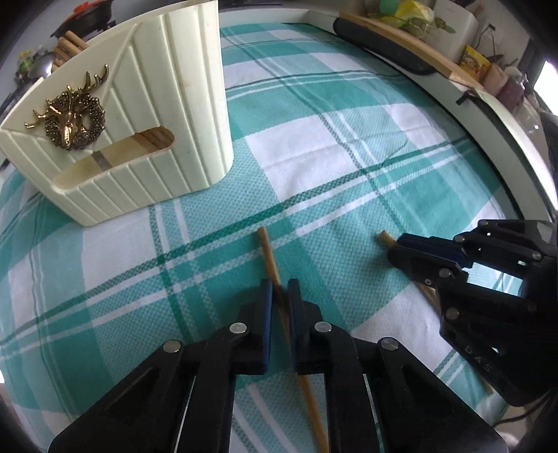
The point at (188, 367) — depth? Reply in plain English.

From where the picture was taken, the point at (188, 367) is about 6.4 cm away.

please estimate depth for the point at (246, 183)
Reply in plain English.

From the lens, the point at (246, 183) is about 15.7 cm away.

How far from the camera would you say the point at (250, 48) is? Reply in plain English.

The range from the camera to the point at (250, 48) is 27.5 cm.

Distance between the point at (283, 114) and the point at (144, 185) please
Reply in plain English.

The vector from the point at (283, 114) to the point at (144, 185) has a length of 14.6 cm.

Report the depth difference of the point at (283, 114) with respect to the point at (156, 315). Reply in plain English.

How much farther the point at (283, 114) is than the point at (156, 315) from the camera: 7.8 cm.

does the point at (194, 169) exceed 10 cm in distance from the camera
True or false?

true

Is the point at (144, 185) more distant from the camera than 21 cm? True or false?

false

